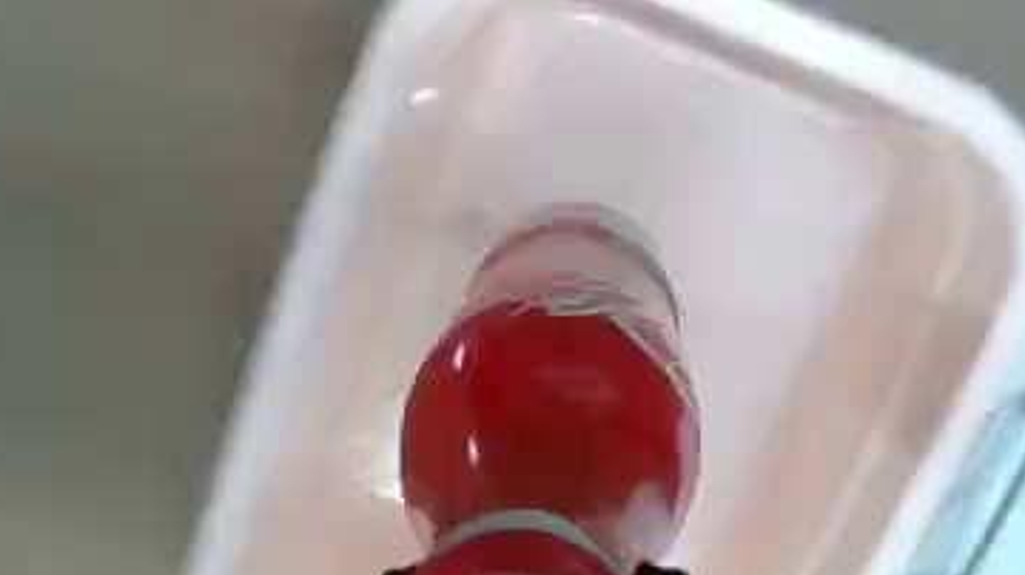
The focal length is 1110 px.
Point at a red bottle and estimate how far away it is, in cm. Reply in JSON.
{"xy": [550, 425], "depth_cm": 17.4}
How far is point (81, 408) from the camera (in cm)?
53.3
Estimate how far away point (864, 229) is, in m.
0.494
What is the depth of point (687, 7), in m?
0.339
